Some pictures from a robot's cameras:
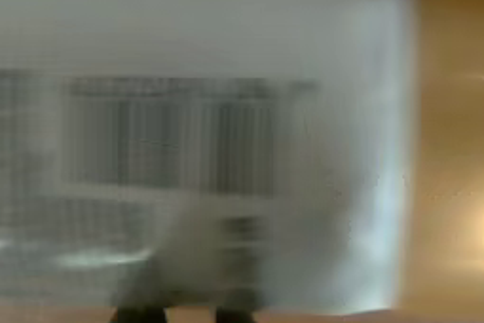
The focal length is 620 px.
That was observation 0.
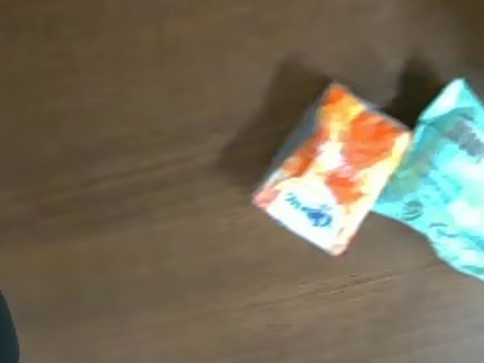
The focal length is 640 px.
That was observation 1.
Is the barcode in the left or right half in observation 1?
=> right
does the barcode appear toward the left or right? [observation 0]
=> left
